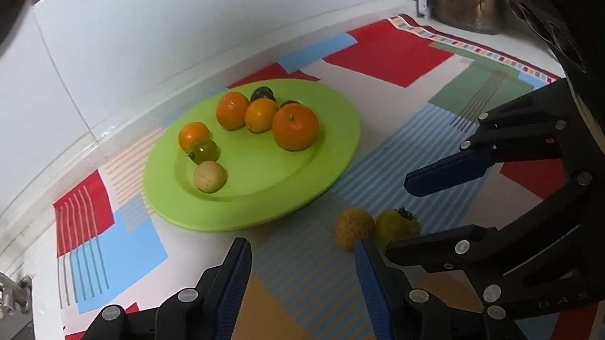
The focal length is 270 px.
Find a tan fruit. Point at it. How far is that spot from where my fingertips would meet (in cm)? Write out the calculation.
Where the fingertips would meet: at (302, 246), depth: about 13.1 cm
Tan fruit: at (354, 223), depth: about 16.3 cm
Ahead = object depth - fingertip depth = 16.3 - 13.1 = 3.2 cm
Right of the fingertips: about 3.2 cm
Down from the fingertips: about -0.5 cm
Total distance = sqrt(ahead^2 + right^2 + down^2) = sqrt(3.2^2 + 3.2^2 + (-0.5)^2) = 4.6 cm
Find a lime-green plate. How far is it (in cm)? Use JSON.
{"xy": [270, 181], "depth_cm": 22.4}
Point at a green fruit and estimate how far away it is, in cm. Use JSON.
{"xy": [395, 223], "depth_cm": 15.4}
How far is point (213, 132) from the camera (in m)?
0.288
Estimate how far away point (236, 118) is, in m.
0.270
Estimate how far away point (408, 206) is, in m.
0.189
